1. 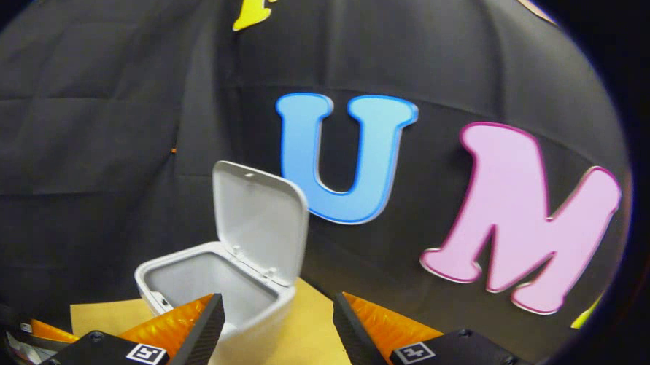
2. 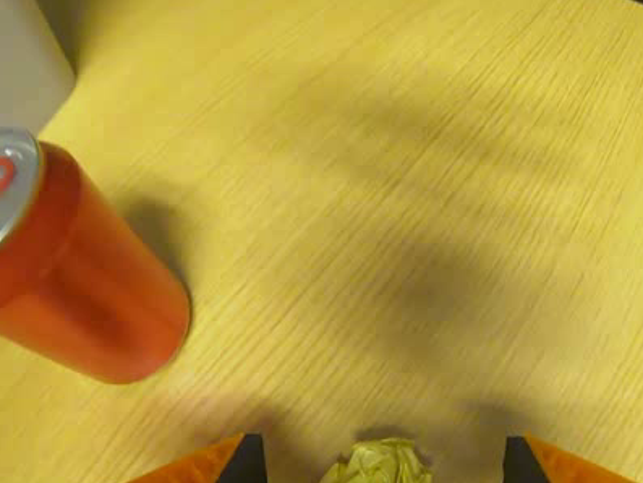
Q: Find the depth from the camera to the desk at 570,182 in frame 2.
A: 22 cm
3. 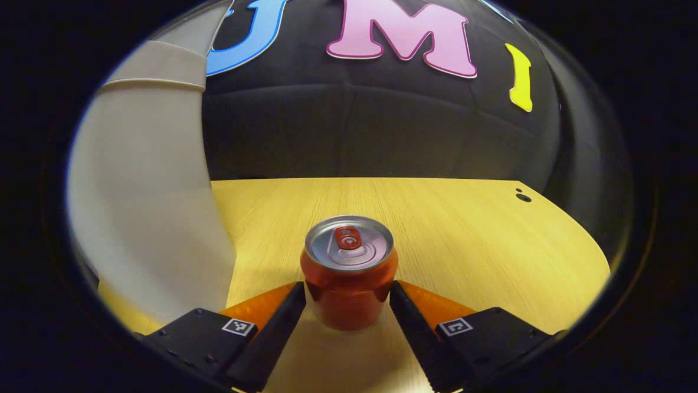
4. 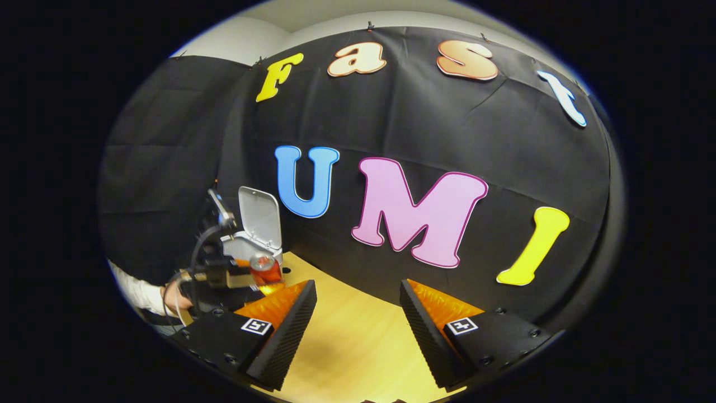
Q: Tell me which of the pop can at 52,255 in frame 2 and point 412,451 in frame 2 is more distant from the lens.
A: point 412,451 in frame 2
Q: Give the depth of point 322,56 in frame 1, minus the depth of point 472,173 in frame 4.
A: 7 cm
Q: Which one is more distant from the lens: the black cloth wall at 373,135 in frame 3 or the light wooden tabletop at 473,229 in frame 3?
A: the black cloth wall
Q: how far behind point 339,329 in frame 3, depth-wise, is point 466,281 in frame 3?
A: 7 cm
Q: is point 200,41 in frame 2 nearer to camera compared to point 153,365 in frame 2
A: no
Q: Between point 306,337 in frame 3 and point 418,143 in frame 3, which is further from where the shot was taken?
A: point 418,143 in frame 3
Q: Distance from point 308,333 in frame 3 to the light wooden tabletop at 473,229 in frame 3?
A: 33 cm
